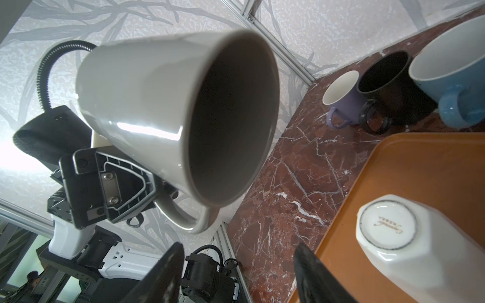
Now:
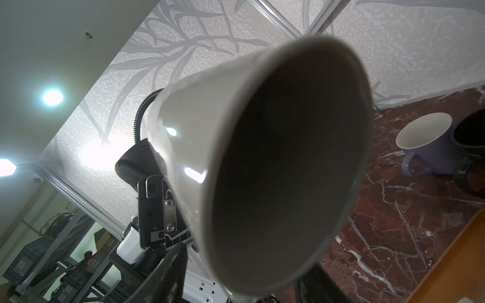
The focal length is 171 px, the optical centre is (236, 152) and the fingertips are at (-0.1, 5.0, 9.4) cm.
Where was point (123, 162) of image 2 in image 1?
[27, 134]
